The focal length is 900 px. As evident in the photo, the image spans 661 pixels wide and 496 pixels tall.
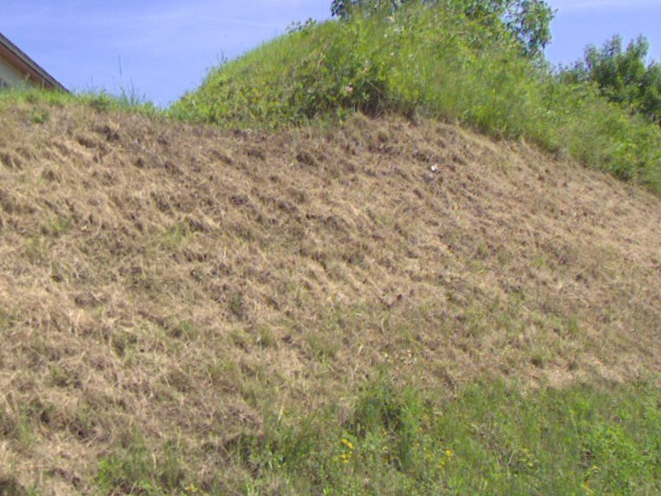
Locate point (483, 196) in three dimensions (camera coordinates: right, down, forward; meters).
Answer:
(1.51, -0.49, 9.79)

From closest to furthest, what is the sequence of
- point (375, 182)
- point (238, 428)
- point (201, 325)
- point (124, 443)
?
point (124, 443) < point (238, 428) < point (201, 325) < point (375, 182)

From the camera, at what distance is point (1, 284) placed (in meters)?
4.62

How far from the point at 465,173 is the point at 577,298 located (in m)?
1.98

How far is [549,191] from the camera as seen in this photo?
38.2 feet

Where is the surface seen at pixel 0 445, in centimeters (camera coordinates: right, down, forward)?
(-143, 82, 370)

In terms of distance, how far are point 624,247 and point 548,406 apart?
5.39 metres

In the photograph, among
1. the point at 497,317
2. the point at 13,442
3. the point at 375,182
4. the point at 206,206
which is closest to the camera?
the point at 13,442

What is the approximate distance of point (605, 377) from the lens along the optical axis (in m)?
7.62

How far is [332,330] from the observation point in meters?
5.97

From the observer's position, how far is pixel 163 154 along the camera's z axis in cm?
696

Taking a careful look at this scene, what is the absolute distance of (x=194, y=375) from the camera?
4806 millimetres

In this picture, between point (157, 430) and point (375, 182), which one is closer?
point (157, 430)

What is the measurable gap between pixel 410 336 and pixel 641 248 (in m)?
6.40

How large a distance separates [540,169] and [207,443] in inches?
354

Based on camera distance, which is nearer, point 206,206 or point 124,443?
point 124,443

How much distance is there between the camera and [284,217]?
23.0ft

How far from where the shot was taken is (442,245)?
8.12 meters

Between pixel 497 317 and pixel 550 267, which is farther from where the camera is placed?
pixel 550 267

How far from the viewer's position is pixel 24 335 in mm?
4358

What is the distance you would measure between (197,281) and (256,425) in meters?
1.40

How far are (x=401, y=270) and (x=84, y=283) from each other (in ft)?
10.1

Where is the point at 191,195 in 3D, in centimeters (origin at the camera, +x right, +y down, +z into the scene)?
(-102, -37, 656)
